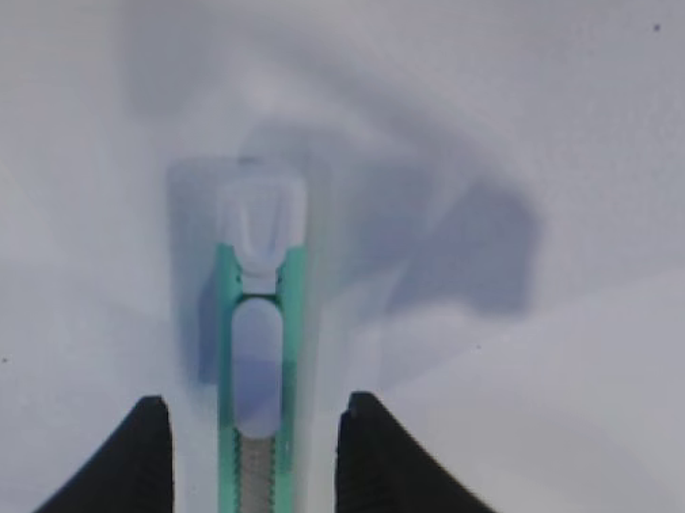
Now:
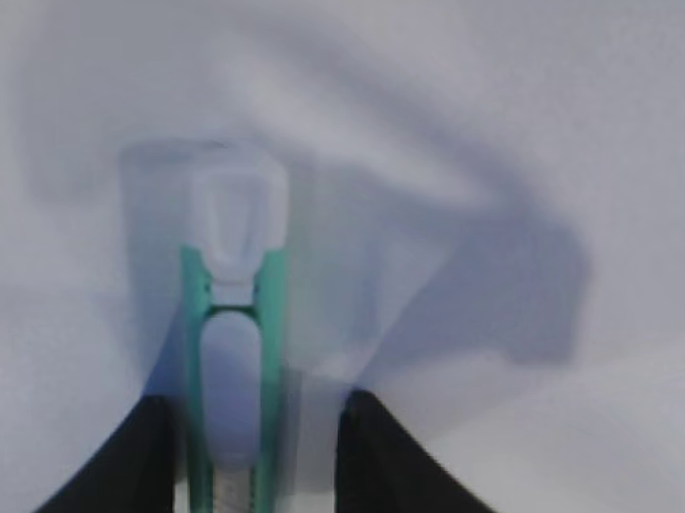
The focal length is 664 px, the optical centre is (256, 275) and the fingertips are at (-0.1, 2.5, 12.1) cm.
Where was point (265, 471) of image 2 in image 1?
[284, 437]
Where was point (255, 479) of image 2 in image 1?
[275, 446]
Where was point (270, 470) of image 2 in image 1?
[288, 435]
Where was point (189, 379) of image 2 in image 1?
[220, 356]
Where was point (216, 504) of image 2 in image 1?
[241, 470]
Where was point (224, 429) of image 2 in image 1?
[250, 400]
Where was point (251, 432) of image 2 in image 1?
[273, 403]
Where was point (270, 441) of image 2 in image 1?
[289, 415]
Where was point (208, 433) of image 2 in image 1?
[236, 404]
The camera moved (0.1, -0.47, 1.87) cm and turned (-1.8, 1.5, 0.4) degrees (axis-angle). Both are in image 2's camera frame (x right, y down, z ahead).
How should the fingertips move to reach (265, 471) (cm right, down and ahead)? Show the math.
In image 1: (284, 437)
Lens distortion: small
Corrected for the turn = (284, 437) rotated by (1.8, -1.5, -0.4) degrees = (268, 415)
Parallax in y = 415 - 471 = -56 px
Pixels from centre = 415 - 275 = 140 px
Depth = (focal length × move down - pixels from centre × move ahead) / parallax = (664 × (-0.47) - 140 × 1.87) / (-56) = (-312.08 - 261.8) / (-56) = -573.88 / (-56) = 10.2 cm
Right of the camera = (x - centre x) × depth / focal length = (265 - 256) × 10.2 / 664 = 0.1 cm
Down from the camera = (y - centre y) × depth / focal length = (471 - 275) × 10.2 / 664 = 3.0 cm
From the fingertips = (right, down, depth) - fingertips = (0.1, 3.0, 10.2) - (-0.1, 2.5, 12.1) = (0.2, 0.5, -1.9) cm
If I closed now, would that point be between the fingertips? yes
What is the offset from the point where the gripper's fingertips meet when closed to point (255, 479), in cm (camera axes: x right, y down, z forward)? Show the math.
In image 1: (275, 446)
Lens distortion: small
Corrected for the turn = (275, 446) rotated by (1.8, -1.5, -0.4) degrees = (259, 424)
Parallax in y = 424 - 479 = -55 px
Pixels from centre = 424 - 275 = 149 px
Depth = (focal length × move down - pixels from centre × move ahead) / parallax = (664 × (-0.47) - 149 × 1.87) / (-55) = (-312.08 - 278.63) / (-55) = -590.71 / (-55) = 10.7 cm
Right of the camera = (x - centre x) × depth / focal length = (255 - 256) × 10.7 / 664 = 0.0 cm
Down from the camera = (y - centre y) × depth / focal length = (479 - 275) × 10.7 / 664 = 3.3 cm
From the fingertips = (right, down, depth) - fingertips = (0.0, 3.3, 10.7) - (-0.1, 2.5, 12.1) = (0.1, 0.8, -1.4) cm
If I closed now, would that point be between the fingertips? yes
